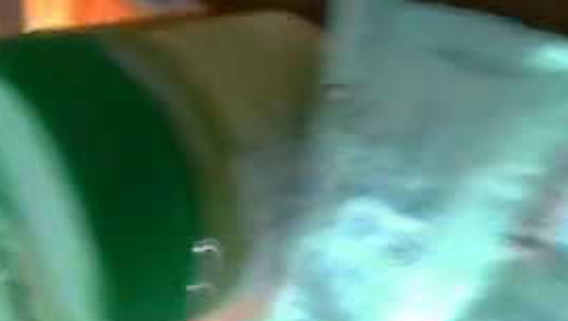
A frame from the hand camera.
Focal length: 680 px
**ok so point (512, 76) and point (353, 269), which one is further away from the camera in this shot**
point (353, 269)

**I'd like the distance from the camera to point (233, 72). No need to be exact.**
approximately 146 mm

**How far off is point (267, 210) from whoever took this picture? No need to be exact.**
approximately 144 mm

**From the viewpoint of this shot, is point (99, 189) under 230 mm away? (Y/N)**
Y

